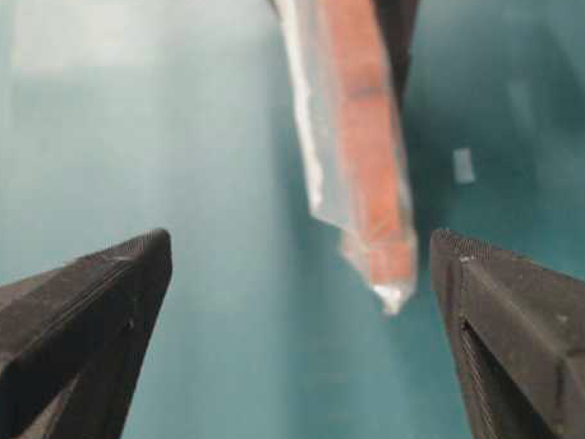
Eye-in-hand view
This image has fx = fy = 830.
The z-distance from the camera to the sticker at [464, 166] is 16.7in.
In this image, the depth of the bag at [348, 96] is roughly 13.1in.
In camera coordinates, the spot at pixel [479, 259] has a depth of 5.0in.
